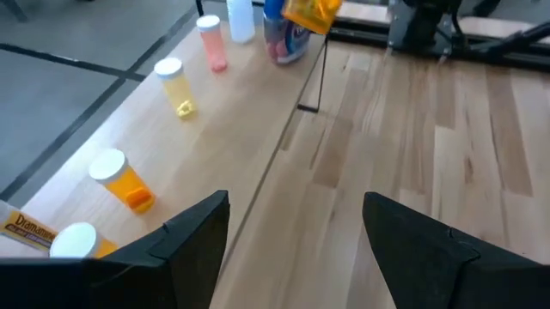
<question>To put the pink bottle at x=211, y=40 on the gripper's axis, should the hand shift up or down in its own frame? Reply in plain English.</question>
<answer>For pointing at the pink bottle at x=211, y=40, the required vertical shift in the gripper's frame is up.</answer>
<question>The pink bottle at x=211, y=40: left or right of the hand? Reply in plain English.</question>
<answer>To reach the pink bottle at x=211, y=40, the hand has to go left.</answer>
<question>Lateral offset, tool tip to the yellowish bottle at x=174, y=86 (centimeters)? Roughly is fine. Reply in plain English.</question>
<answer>The left-right offset of the yellowish bottle at x=174, y=86 with respect to the end effector is 11 centimeters to the left.</answer>
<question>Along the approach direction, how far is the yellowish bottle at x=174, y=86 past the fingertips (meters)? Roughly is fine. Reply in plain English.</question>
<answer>Ignoring sideways offset, the yellowish bottle at x=174, y=86 is ahead of the fingertips along the approach axis by 0.19 meters.</answer>
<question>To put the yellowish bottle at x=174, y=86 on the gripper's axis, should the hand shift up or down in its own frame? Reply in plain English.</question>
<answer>For pointing at the yellowish bottle at x=174, y=86, the required vertical shift in the gripper's frame is up.</answer>
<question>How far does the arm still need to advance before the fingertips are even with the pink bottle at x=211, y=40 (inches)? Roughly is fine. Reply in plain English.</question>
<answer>The along-axis distance from the fingertips to the pink bottle at x=211, y=40 works out to 10 inches.</answer>
